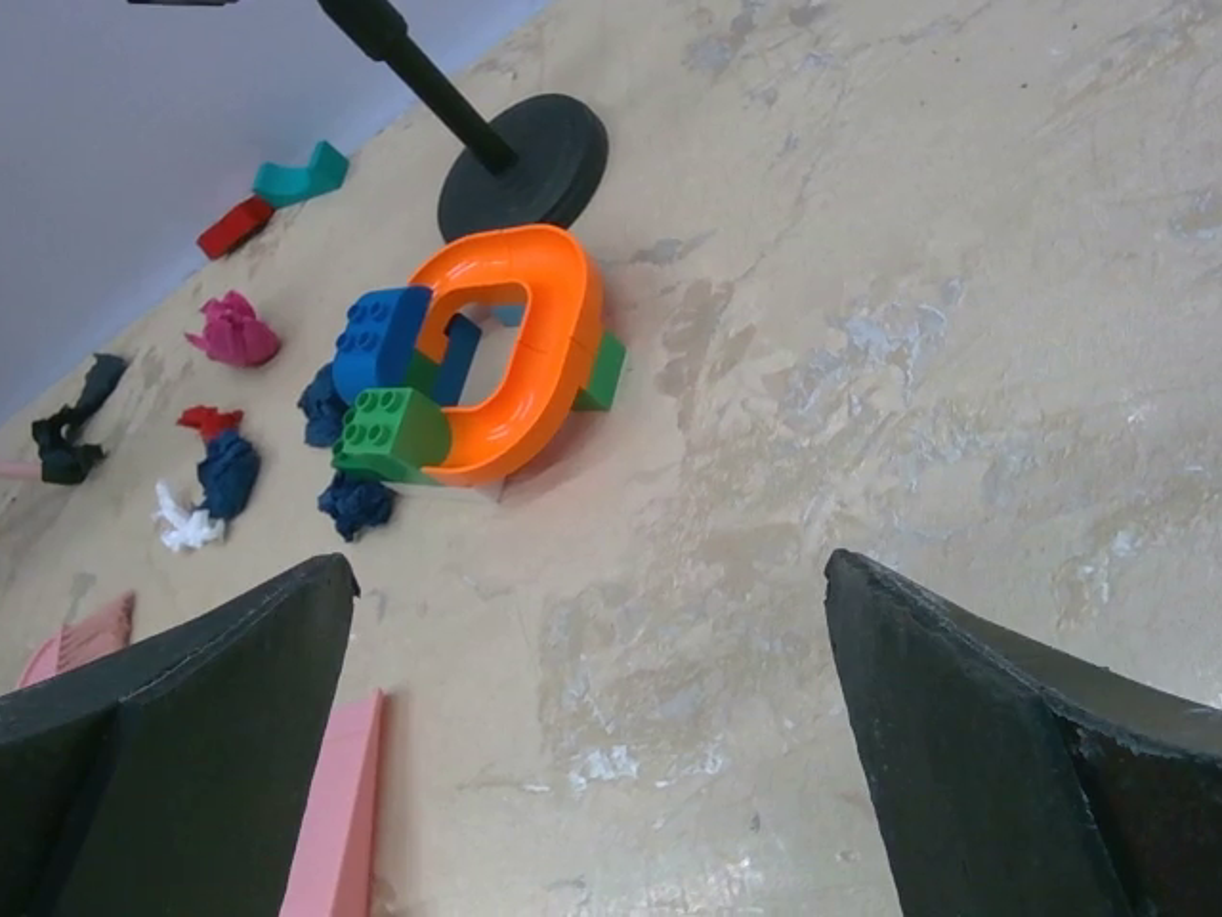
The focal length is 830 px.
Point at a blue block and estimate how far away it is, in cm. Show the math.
Pixel: (375, 344)
Endpoints: (361, 390), (393, 288)
Span in pixels = √((393 - 361)² + (390 - 288)²) = 107 px
Actual span ≈ 5.2 cm
Depth = focal length · actual span / span in pixels = 830 · 5.2 / 107 = 40.3 cm
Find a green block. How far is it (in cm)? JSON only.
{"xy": [594, 400], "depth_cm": 36.7}
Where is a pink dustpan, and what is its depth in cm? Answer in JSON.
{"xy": [329, 877], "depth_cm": 35.1}
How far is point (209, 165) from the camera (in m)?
0.625
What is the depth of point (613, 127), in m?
0.452
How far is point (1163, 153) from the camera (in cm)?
28.3
